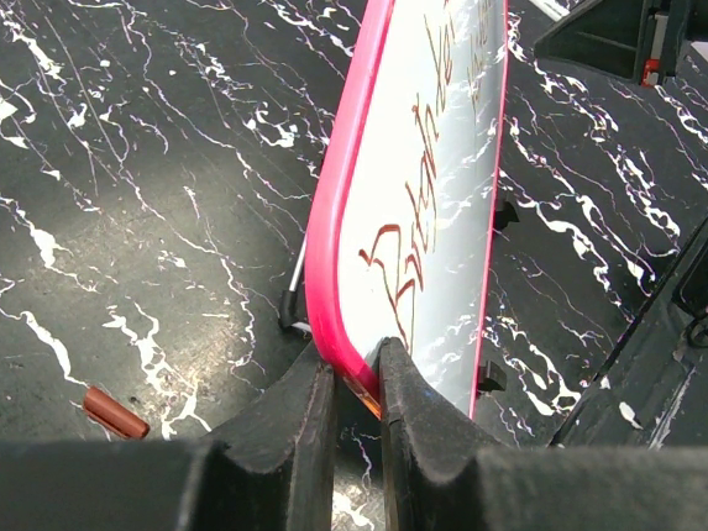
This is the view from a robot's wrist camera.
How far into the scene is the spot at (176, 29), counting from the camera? 44.3 cm
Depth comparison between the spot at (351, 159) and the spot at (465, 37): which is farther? the spot at (465, 37)
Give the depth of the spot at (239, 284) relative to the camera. 37.7 cm
